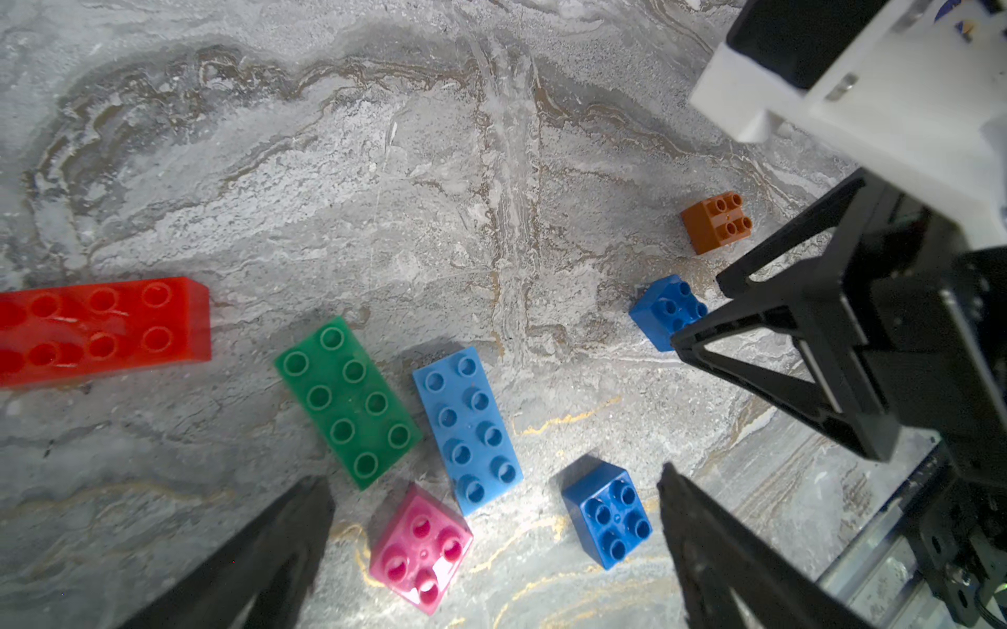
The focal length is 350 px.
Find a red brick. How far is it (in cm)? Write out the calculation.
Location: (103, 329)
Edges: (99, 283), (107, 374)
Apparent span = sqrt((107 - 99)**2 + (374 - 283)**2) = 91 px
Physical span ~ 3.2 cm
Distance = focal length * physical span / apparent span = 350 * 3.2 / 91 = 12.3 cm
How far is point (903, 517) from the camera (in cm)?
25.1
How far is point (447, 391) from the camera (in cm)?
16.3
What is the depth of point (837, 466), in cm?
24.4
